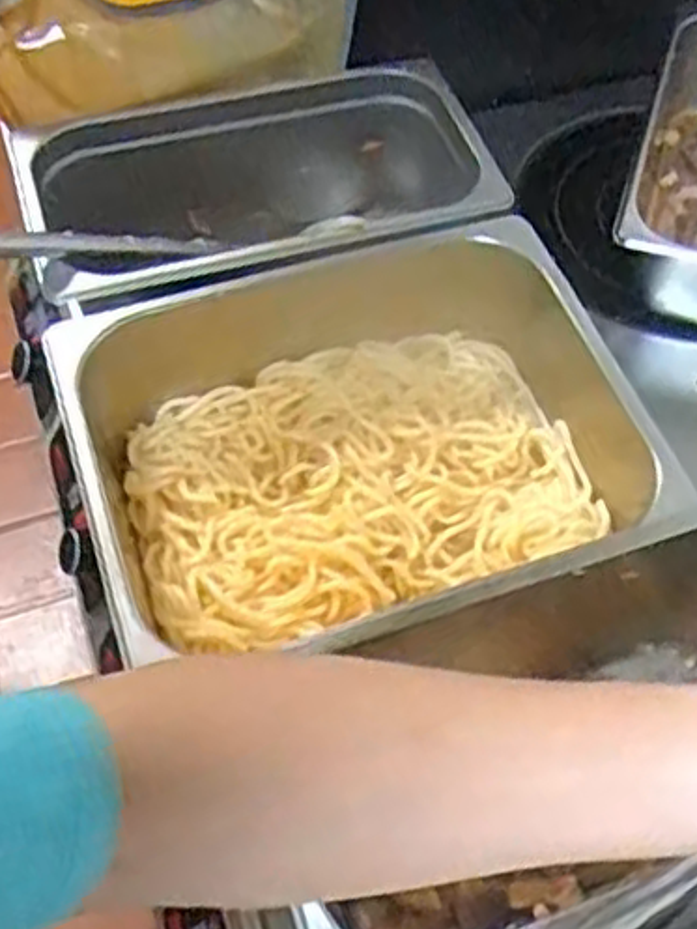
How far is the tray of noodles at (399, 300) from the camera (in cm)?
67.8
